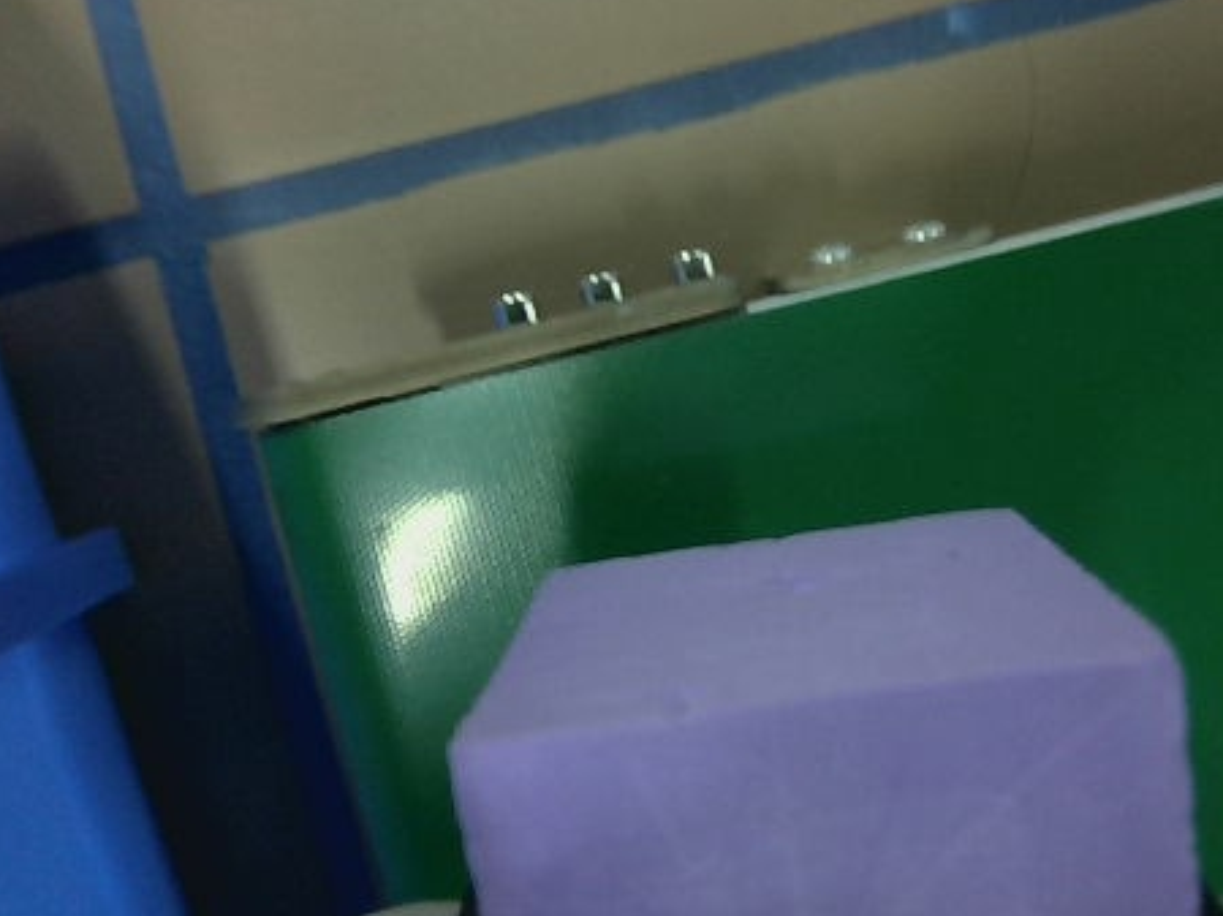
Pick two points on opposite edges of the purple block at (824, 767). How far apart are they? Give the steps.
Actual span ≈ 7.0 cm
Endpoints: (449, 767), (1189, 767)
Span in the image = 1189 - 449 = 740 px
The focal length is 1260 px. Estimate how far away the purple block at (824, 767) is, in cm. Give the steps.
Depth = focal length × actual span / span in the image = 1260 × 7.0 / 740 = 11.9 cm
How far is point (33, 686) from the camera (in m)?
0.244
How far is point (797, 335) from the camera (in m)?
0.180
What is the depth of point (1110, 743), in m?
0.119
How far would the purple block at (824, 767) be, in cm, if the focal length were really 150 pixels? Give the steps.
Depth = focal length × actual span / span in the image = 150 × 7.0 / 740 = 1.4 cm
